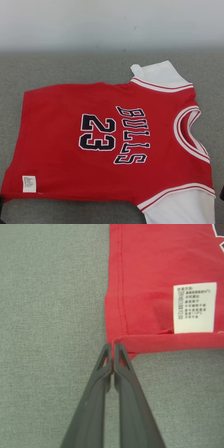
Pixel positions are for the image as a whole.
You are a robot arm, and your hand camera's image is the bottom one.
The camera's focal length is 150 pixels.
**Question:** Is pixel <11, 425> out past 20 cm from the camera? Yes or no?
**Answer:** no

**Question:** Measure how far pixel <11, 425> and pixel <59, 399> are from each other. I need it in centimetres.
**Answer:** approximately 5.5 cm

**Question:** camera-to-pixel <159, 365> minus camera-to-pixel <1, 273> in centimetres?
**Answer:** approximately -4.9 cm

